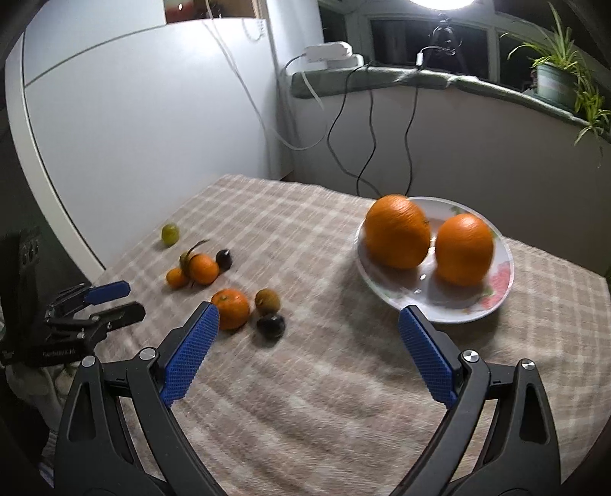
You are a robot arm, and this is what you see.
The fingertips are 0.08m off the table.
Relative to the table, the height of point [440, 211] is 0.03m.
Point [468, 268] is 0.05m above the table.
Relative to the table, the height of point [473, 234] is 0.07m.
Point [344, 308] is 0.00m above the table.
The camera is 0.19m above the table.
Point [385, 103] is 0.11m above the table.
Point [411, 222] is 0.07m above the table.
